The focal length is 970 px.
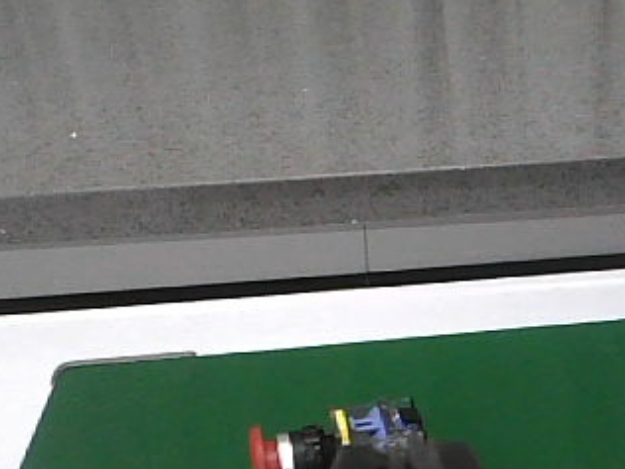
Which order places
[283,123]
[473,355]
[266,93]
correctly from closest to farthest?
[473,355] < [283,123] < [266,93]

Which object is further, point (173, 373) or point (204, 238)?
point (204, 238)

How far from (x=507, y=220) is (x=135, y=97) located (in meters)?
0.359

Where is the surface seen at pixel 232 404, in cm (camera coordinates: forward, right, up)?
(51.0, -4.2, -8.9)

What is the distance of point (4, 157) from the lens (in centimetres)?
77.8

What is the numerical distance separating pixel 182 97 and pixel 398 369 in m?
0.427

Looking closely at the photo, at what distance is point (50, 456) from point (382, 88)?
1.556ft

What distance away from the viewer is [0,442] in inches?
24.21

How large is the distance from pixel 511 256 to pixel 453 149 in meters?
0.093

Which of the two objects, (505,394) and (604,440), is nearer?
(604,440)

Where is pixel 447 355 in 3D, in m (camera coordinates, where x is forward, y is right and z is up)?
(0.528, 0.075, -0.067)

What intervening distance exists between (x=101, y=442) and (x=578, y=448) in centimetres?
23.5

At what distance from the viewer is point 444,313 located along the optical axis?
2.271ft

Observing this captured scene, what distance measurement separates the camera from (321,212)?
2.325ft

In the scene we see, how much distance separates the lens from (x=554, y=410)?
0.474 metres

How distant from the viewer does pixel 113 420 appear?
1.668 feet

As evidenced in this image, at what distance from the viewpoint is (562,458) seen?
1.452 feet

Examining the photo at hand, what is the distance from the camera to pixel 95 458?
482 mm

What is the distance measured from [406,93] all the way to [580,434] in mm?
435

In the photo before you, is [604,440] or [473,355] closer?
[604,440]

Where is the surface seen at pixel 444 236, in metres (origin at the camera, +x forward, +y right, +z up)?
(0.723, 0.099, -0.001)

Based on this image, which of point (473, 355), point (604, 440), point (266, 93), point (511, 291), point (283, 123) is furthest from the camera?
point (266, 93)

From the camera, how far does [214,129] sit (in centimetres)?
79.3
